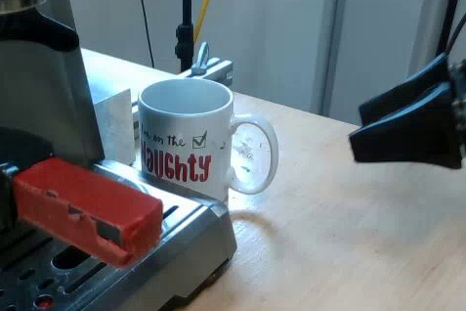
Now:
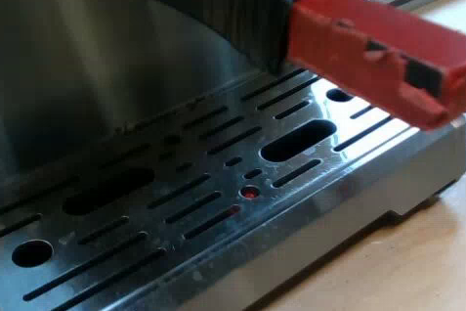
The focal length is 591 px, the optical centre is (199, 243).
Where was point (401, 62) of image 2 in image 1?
[92, 221]
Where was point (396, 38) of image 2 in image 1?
[89, 203]
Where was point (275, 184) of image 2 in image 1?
[67, 290]
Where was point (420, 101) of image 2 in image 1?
[111, 248]
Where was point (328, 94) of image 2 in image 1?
hidden
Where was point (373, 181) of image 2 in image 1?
[154, 273]
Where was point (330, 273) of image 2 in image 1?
out of view
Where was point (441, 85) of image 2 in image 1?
[120, 237]
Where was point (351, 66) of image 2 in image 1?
[62, 224]
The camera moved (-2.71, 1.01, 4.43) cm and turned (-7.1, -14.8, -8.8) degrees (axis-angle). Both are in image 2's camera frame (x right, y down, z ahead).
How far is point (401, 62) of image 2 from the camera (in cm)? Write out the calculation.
In image 1: (92, 221)
Lens distortion: small
With the camera's turn undone = (92, 221) rotated by (7.1, 14.8, 8.8) degrees = (255, 143)
Disparity in x = 255 - 401 = -146 px
Pixels from centre = 255 - 199 = 56 px
Depth = (focal length · move right - pixels from centre · move ahead) / disparity = (591 · (-2.71) - 56 · 4.43) / (-146) = (-1601.61 - 248.08) / (-146) = -1849.69 / (-146) = 12.7 cm
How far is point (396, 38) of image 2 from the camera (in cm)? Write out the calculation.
In image 1: (89, 203)
Lens distortion: small
With the camera's turn undone = (89, 203) rotated by (7.1, 14.8, 8.8) degrees = (255, 125)
Disparity in x = 255 - 396 = -141 px
Pixels from centre = 255 - 199 = 56 px
Depth = (focal length · move right - pixels from centre · move ahead) / disparity = (591 · (-2.71) - 56 · 4.43) / (-141) = (-1601.61 - 248.08) / (-141) = -1849.69 / (-141) = 13.1 cm
